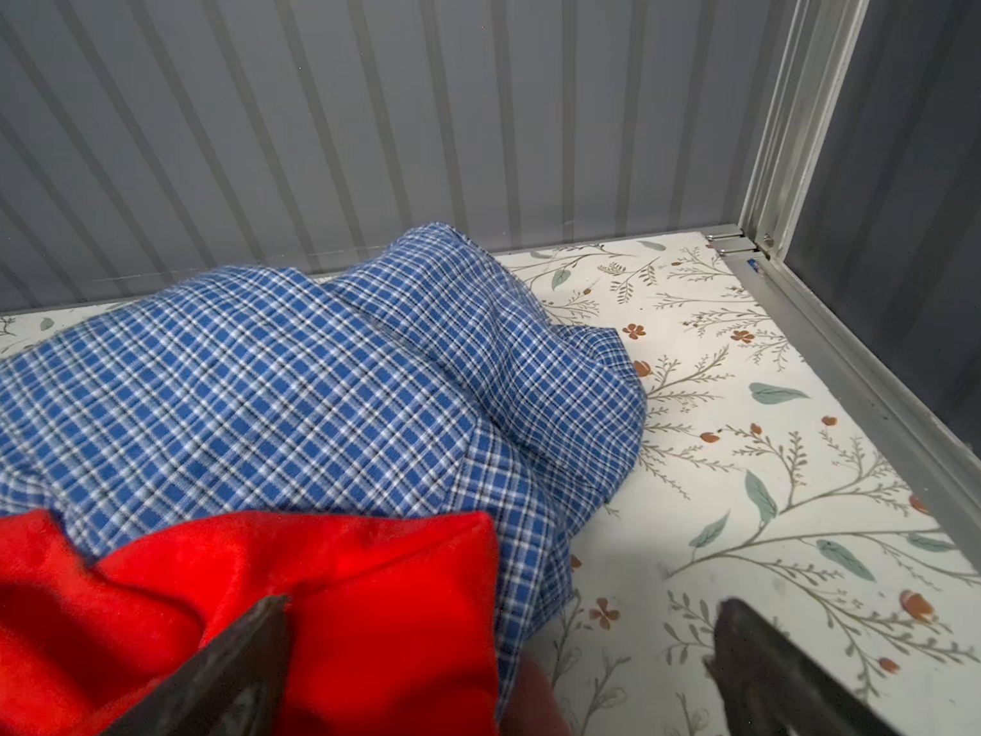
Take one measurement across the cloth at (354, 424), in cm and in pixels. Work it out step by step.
Physical size ≈ 20.5 cm
Edges: (53, 337), (608, 498)
Size in pixels = √((608 − 53)² + (498 − 337)²) = 578 px
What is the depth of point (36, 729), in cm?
7.4
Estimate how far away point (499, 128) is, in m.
0.399
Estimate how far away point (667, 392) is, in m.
0.281
